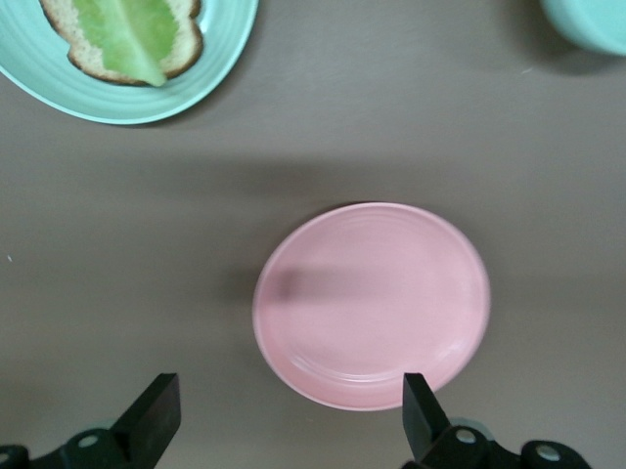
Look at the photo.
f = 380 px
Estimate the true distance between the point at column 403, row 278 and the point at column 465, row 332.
approx. 7.3 centimeters
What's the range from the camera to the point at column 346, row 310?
approx. 34.5 centimeters
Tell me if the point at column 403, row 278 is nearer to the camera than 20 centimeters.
nope
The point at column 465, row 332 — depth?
approx. 33.8 centimeters
